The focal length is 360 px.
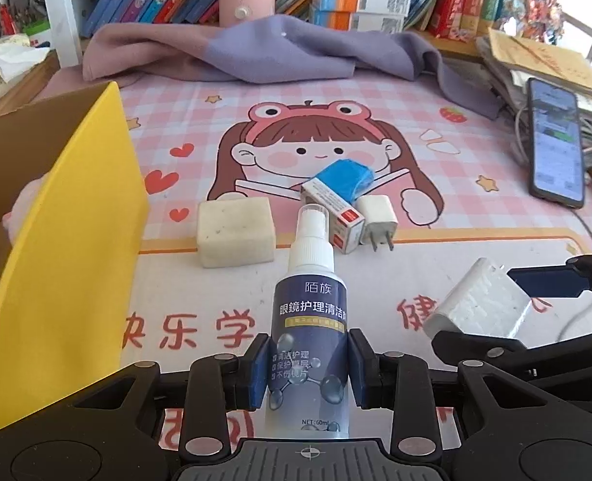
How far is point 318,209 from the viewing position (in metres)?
0.18

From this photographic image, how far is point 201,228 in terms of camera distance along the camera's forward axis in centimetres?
24.2

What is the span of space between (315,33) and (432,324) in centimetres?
41.4

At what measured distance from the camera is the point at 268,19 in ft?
1.36

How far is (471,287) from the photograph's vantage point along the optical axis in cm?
17.4

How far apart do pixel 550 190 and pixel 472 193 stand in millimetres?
102

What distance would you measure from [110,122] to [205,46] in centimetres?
25.6

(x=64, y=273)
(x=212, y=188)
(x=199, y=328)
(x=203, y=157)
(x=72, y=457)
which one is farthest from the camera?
(x=203, y=157)

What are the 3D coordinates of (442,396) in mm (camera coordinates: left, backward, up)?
(-40, -88, -43)

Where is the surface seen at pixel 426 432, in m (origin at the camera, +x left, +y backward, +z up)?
(-0.025, -0.061, -0.038)

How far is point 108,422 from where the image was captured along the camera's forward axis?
2.44 inches

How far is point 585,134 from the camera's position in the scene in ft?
1.14

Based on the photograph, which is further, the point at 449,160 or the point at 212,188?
the point at 449,160

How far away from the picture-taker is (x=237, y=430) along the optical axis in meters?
0.18

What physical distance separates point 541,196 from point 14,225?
48.4 cm

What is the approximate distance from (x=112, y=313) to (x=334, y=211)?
164mm

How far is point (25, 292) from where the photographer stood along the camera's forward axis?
11.4 cm

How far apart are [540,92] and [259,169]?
34.9 centimetres

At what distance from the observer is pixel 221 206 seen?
0.26 metres

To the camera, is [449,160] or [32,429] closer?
[32,429]

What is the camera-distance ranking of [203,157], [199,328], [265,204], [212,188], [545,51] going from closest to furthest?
1. [199,328]
2. [265,204]
3. [212,188]
4. [203,157]
5. [545,51]

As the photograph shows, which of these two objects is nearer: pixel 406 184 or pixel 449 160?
pixel 406 184

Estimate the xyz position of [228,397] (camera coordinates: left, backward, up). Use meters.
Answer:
(0.020, -0.096, -0.044)
